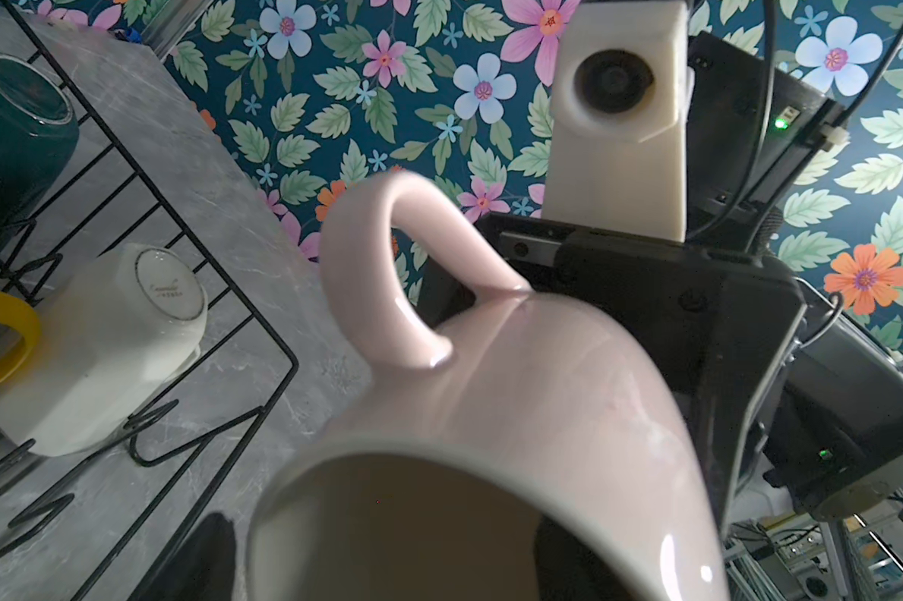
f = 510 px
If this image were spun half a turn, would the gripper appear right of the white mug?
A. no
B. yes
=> A.
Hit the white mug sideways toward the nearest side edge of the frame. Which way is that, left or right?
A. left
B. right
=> A.
